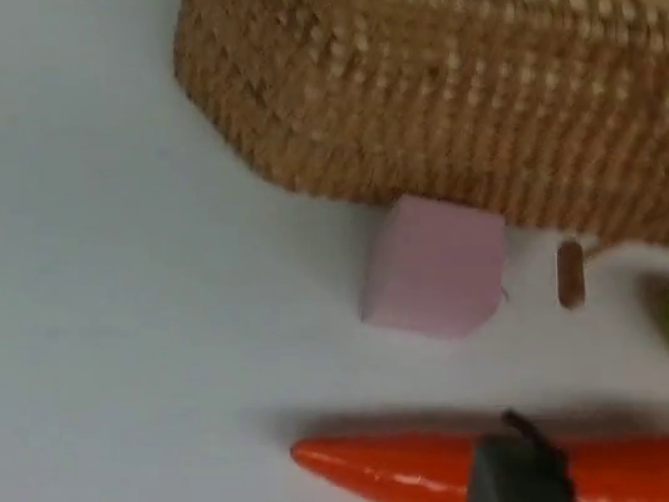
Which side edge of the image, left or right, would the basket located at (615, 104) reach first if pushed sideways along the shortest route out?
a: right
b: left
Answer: a: right
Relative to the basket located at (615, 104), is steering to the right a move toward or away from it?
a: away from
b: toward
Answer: b: toward
